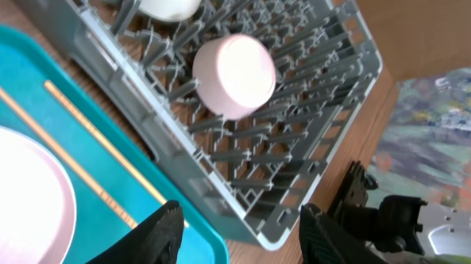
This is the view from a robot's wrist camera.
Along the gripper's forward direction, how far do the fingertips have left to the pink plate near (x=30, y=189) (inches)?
4.9 inches
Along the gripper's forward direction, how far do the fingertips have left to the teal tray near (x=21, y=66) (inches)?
7.5 inches
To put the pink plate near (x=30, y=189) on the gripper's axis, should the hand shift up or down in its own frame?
down
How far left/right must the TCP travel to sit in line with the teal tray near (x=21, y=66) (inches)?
left: 9.0 inches
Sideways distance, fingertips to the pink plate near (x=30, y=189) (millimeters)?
left: 208 millimeters
